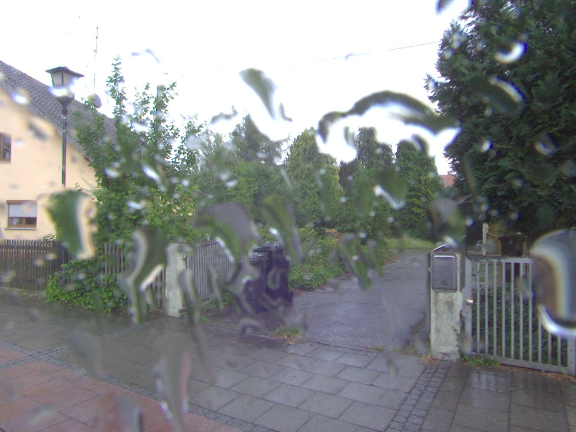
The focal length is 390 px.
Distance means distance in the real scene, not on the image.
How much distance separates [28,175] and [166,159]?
11333 mm

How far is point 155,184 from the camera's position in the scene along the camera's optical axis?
726cm

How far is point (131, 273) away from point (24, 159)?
12646 millimetres

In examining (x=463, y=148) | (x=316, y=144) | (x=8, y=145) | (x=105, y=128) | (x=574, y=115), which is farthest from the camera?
(x=316, y=144)

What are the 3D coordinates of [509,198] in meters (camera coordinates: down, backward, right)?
(-0.19, -4.38, 2.49)

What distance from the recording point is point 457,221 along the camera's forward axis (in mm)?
27064

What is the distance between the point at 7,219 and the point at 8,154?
3.67 metres

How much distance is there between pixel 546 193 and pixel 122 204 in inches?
247

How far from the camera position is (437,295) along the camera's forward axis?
696 cm

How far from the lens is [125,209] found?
692 cm

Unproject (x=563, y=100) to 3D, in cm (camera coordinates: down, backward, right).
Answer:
(-99, -352, 248)

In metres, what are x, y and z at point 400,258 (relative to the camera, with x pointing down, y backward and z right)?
(1.73, -16.66, 4.81)

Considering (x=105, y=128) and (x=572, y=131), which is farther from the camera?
(x=105, y=128)

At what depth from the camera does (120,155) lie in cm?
722

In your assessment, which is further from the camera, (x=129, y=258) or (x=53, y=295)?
(x=53, y=295)

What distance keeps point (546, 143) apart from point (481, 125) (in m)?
0.67

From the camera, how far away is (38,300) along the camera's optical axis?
23.9ft

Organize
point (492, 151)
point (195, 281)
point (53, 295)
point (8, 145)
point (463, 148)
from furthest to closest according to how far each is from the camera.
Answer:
point (8, 145) > point (53, 295) > point (195, 281) > point (463, 148) > point (492, 151)

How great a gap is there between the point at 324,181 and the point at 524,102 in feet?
61.8

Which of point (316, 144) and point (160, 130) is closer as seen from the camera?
point (160, 130)

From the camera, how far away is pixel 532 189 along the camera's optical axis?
3.90 metres

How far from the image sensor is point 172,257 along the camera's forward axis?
5997mm

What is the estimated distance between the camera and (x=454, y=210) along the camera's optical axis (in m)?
27.4
